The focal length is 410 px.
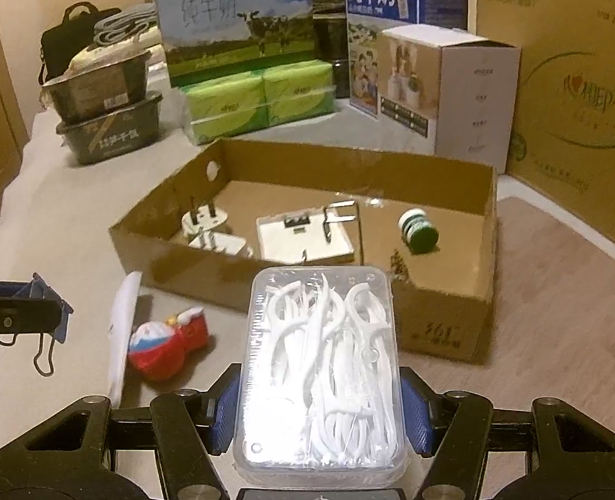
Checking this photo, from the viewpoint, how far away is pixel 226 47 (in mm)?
656

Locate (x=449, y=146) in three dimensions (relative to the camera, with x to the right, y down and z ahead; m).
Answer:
(0.167, -0.125, 0.467)

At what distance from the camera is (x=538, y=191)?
0.485 m

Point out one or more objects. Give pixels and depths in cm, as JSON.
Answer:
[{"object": "white three-pin plug", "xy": [205, 224], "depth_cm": 43.5}, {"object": "small green-capped white bottle", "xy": [418, 231], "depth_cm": 38.5}, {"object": "long white plastic case", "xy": [124, 330], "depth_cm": 30.7}, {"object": "flat white rectangular panel", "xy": [305, 238], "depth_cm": 42.8}, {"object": "shallow open brown cardboard tray", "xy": [445, 330], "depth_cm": 28.1}, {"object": "worktop", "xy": [60, 202], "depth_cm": 57.6}]

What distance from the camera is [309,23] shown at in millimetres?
686

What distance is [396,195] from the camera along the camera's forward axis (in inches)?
18.56

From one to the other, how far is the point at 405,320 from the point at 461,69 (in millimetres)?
301

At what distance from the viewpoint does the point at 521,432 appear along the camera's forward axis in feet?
0.253

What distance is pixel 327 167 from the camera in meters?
0.484

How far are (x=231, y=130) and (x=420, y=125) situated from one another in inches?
13.36

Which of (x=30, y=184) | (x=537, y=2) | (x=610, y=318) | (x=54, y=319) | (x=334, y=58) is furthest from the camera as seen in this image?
(x=334, y=58)

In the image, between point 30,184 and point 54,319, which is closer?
point 54,319

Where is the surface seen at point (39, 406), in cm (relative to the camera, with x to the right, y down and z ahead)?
(-22.9, 12.8, 28.2)

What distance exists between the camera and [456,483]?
57 mm

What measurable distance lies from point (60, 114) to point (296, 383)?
737 millimetres

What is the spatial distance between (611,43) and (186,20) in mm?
616

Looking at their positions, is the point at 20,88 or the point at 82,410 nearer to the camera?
the point at 82,410

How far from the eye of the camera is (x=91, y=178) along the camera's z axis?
63.0 centimetres
